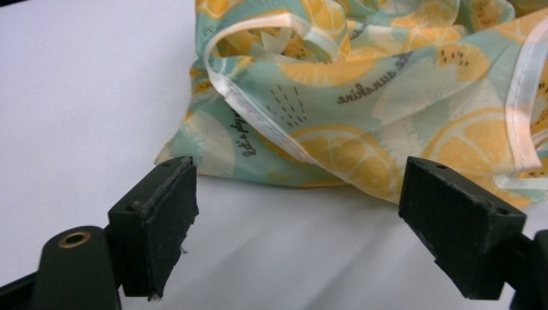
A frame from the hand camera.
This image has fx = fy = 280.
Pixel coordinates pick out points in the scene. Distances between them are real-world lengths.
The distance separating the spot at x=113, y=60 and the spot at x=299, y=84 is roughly 191 mm.
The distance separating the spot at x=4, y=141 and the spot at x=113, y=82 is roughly 75 mm.
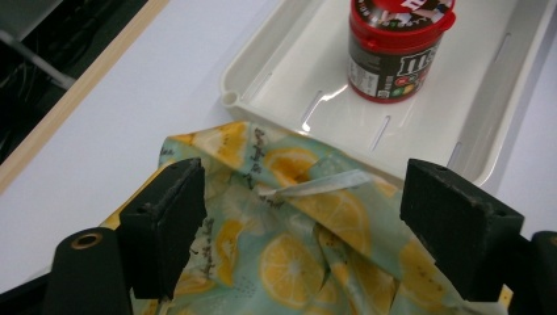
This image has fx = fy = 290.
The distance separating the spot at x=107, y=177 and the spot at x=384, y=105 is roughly 268 mm.
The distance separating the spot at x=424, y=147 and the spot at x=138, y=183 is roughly 252 mm.
